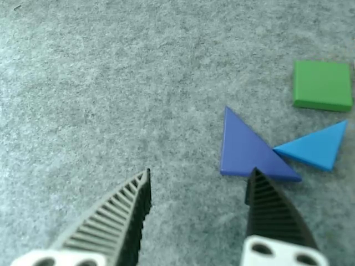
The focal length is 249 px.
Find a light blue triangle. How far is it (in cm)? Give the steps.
Location: (317, 146)
Opposite edges: (309, 133), (323, 169)
Span in the image = √((323 − 309)² + (169 − 133)²) = 39 px
Actual span ≈ 2.0 cm
Depth = focal length × actual span / span in the image = 249 × 2.0 / 39 = 12.8 cm
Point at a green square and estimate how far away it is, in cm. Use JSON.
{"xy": [323, 84], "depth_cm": 14.8}
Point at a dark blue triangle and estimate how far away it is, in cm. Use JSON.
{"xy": [244, 150], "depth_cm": 14.0}
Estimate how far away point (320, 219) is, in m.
0.136
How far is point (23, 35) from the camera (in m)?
0.227
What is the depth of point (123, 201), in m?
0.097
